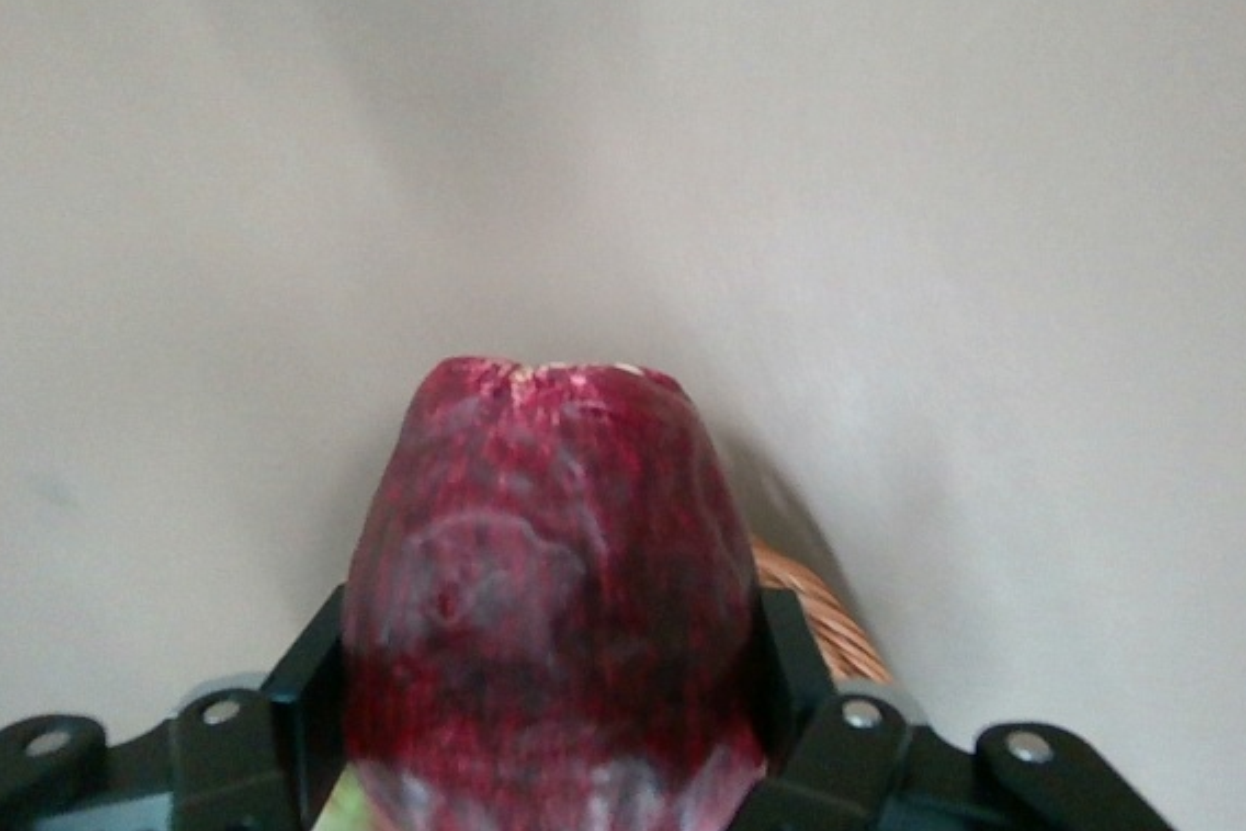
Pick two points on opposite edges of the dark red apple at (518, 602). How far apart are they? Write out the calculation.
True span ≈ 6.2 cm
Edges: (345, 602), (751, 602)
Span in the image = 751 − 345 = 406 px
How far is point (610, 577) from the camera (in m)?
0.115
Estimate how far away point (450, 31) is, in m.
0.312
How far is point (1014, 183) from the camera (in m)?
0.320
